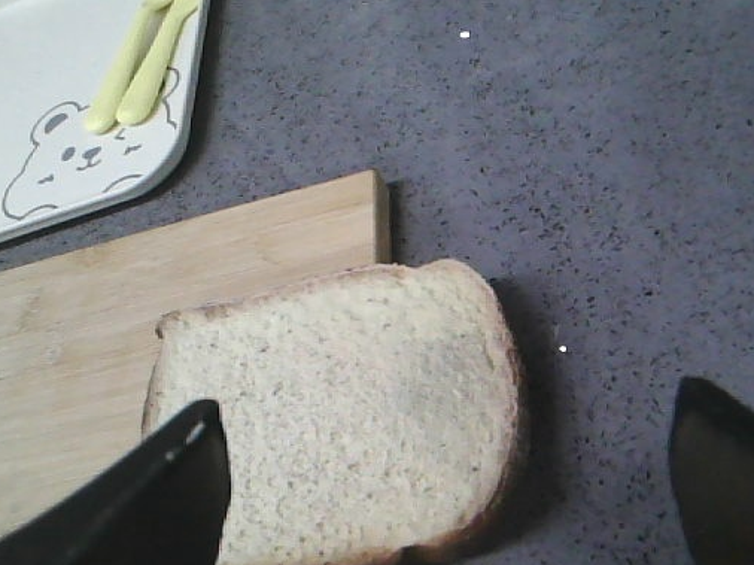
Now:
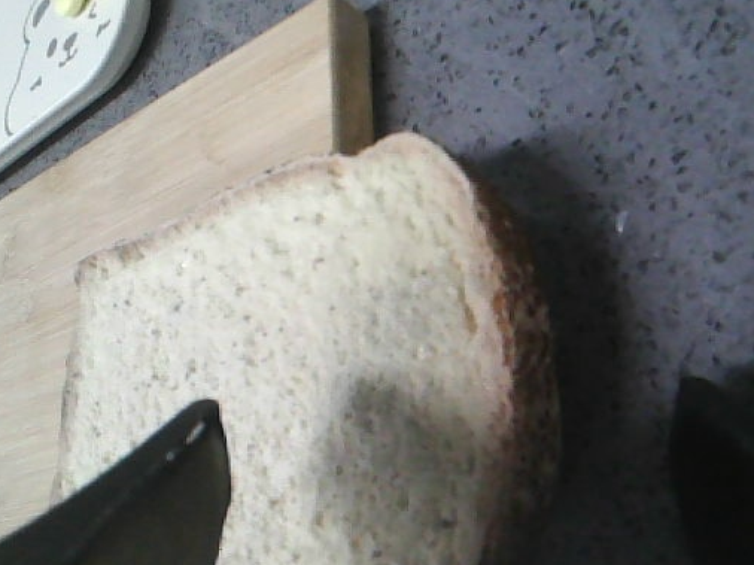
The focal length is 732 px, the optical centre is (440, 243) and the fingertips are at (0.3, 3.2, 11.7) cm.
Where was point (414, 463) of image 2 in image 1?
[454, 438]
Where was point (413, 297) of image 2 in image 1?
[454, 349]
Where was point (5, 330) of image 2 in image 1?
[25, 371]
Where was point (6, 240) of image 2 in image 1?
[27, 299]
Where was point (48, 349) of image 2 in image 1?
[83, 386]
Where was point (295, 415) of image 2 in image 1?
[368, 414]
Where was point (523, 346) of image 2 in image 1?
[521, 378]
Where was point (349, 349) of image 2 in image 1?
[409, 376]
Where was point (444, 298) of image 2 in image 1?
[475, 350]
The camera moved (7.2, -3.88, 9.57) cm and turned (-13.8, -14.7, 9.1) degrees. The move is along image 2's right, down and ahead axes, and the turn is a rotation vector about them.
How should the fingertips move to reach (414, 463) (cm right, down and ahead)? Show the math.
Same point in image 1: (454, 438)
Lens distortion: small
Corrected for the turn = (454, 438) rotated by (13.8, 14.7, -9.1) degrees = (661, 242)
Parallax in x = 661 - 414 = 247 px
Pixels from centre = 661 - 440 = 221 px
Depth = (focal length · move right - pixels from centre · move ahead) / parallax = (732 · 7.2 - 221 · 9.57) / 247 = (5270.4 - 2114.97) / 247 = 3155.43 / 247 = 12.8 cm
Right of the camera = (x - centre x) · depth / focal length = (414 - 440) · 12.8 / 732 = -0.5 cm
Down from the camera = (y - centre y) · depth / focal length = (463 - 243) · 12.8 / 732 = 3.8 cm
Offset = (right, down, depth) - fingertips = (-0.5, 3.8, 12.8) - (0.3, 3.2, 11.7) = (-0.8, 0.6, 1.1) cm
Would the fingertips close on that exact spot? maybe
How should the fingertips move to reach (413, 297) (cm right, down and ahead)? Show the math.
Same point in image 1: (454, 349)
Lens distortion: small
Corrected for the turn = (454, 349) rotated by (13.8, 14.7, -9.1) degrees = (650, 153)
Parallax in x = 650 - 413 = 237 px
Pixels from centre = 650 - 440 = 210 px
Depth = (focal length · move right - pixels from centre · move ahead) / parallax = (732 · 7.2 - 210 · 9.57) / 237 = (5270.4 - 2009.7) / 237 = 3260.7 / 237 = 13.8 cm
Right of the camera = (x - centre x) · depth / focal length = (413 - 440) · 13.8 / 732 = -0.5 cm
Down from the camera = (y - centre y) · depth / focal length = (297 - 243) · 13.8 / 732 = 1.0 cm
Offset = (right, down, depth) - fingertips = (-0.5, 1.0, 13.8) - (0.3, 3.2, 11.7) = (-0.8, -2.2, 2.1) cm
Would the fingertips close on that exact spot? no
